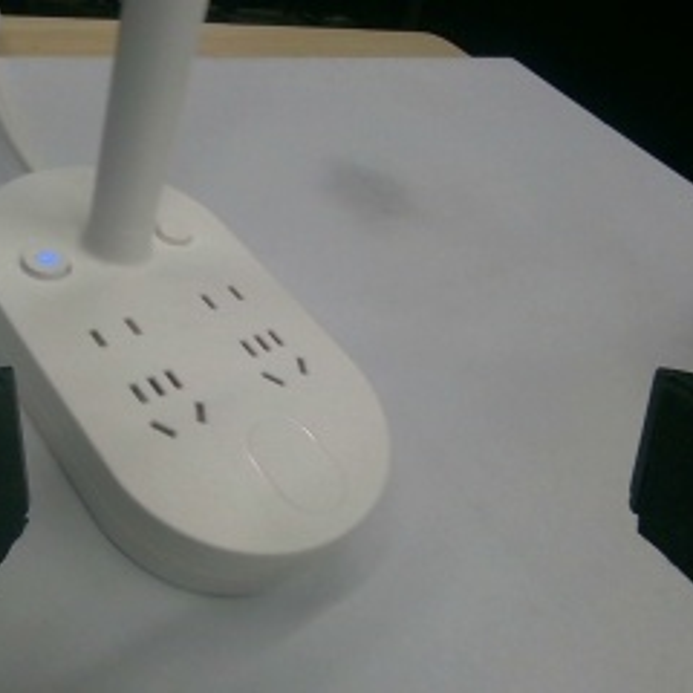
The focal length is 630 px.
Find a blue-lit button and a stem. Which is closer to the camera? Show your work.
Blue-lit button: at (44, 261), depth ≈ 20.9 cm
Stem: at (142, 131), depth ≈ 18.6 cm
Compare the depths: 18.6 < 20.9
Answer: stem
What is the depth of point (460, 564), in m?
0.219
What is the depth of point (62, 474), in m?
0.194
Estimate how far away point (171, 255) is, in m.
0.234
